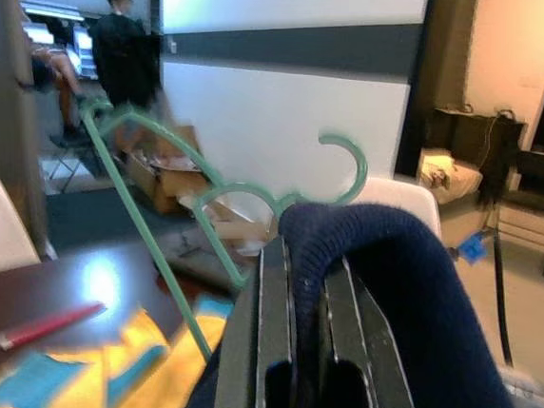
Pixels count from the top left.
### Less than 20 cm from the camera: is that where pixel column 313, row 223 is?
yes

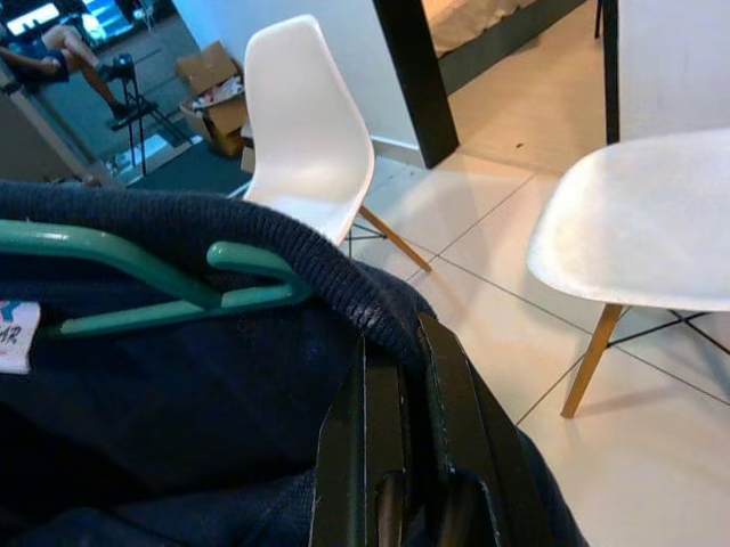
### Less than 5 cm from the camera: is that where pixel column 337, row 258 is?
no

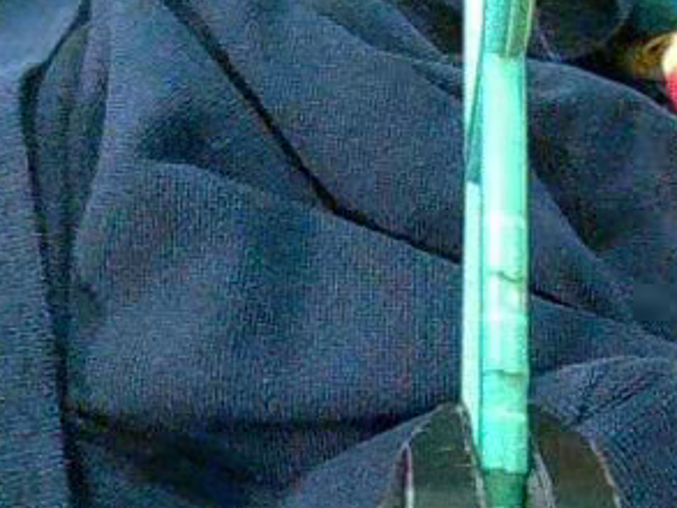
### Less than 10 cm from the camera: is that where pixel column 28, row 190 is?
no

